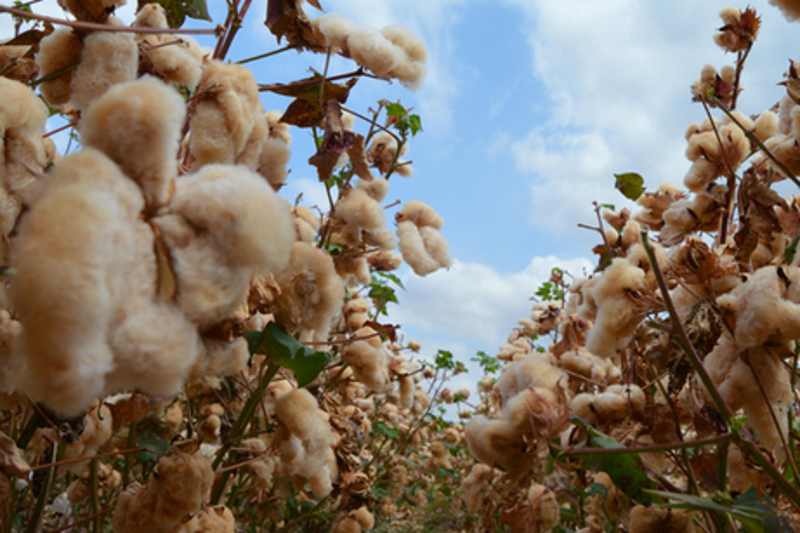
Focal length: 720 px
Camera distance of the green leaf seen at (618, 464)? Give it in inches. roughly 16.1 in
